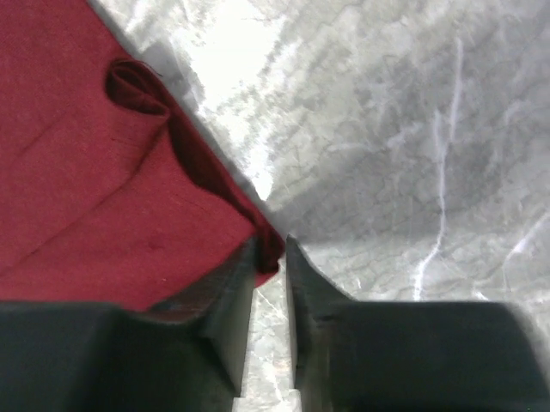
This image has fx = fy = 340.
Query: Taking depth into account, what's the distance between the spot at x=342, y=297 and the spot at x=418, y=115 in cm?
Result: 7.1 cm
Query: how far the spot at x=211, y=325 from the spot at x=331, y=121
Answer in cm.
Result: 8.8 cm
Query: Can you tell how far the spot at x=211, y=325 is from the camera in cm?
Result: 6.1 cm
